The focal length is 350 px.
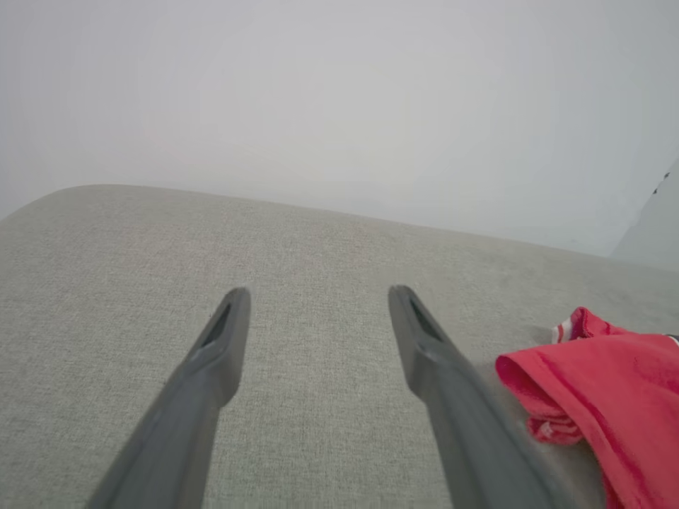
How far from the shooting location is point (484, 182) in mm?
653

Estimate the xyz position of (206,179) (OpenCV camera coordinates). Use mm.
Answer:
(-227, -129, 582)

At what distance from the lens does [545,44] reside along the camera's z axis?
542 mm

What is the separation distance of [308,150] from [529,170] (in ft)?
1.34

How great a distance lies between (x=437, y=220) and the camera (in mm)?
680

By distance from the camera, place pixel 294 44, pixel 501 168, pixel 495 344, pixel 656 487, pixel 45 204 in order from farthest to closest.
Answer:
pixel 501 168 > pixel 294 44 > pixel 45 204 > pixel 495 344 > pixel 656 487

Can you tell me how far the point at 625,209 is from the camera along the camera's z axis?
28.48 inches

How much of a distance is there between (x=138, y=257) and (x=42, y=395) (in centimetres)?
14.3

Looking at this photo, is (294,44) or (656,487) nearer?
(656,487)

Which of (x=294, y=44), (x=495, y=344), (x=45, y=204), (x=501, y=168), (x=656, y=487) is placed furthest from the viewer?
(x=501, y=168)

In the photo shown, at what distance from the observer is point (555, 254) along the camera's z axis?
0.49 meters

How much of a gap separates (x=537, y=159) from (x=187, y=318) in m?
0.65

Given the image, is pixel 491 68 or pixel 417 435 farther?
pixel 491 68

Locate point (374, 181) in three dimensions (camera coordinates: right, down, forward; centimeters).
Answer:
(6.1, -13.1, 62.3)

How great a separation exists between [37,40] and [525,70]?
2.419ft

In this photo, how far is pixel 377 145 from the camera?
0.59m

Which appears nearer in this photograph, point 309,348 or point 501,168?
point 309,348

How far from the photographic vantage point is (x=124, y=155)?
1.789 ft

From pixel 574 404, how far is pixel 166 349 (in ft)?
0.85

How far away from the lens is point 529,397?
0.754 feet

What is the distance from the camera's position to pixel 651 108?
618 millimetres

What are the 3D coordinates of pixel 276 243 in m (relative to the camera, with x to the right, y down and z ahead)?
(-0.067, -0.012, 0.368)
